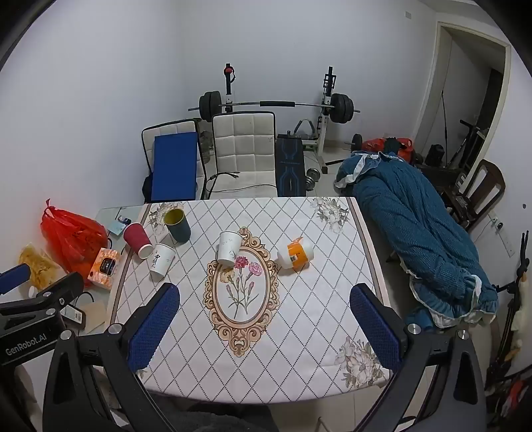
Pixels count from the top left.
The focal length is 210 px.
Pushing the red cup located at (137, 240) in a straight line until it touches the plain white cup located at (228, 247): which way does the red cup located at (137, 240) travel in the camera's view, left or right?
right
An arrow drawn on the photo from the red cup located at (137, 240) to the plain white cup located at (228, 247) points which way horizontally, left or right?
right
